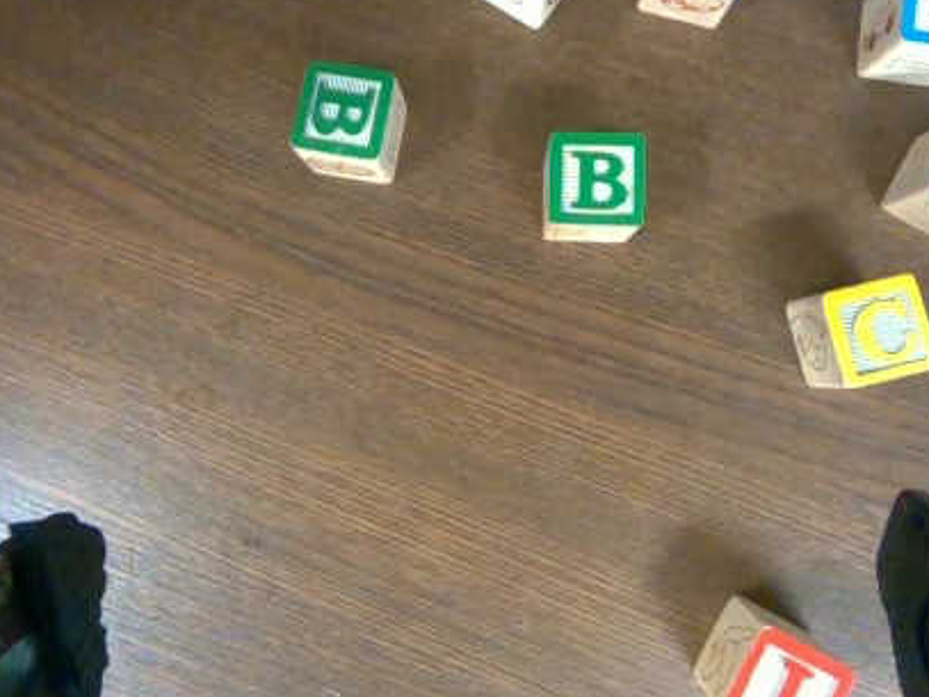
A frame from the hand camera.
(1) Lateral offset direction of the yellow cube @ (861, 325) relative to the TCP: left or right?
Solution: right
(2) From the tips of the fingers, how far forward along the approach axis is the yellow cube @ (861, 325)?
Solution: approximately 12.6 centimeters
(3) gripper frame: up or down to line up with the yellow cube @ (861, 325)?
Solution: down
